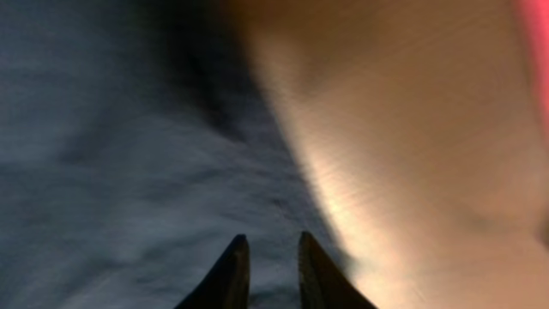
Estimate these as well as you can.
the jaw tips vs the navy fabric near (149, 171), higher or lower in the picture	lower
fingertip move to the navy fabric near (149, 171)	left 63 millimetres / up 4 millimetres / forward 53 millimetres
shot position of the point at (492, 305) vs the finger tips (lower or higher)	lower
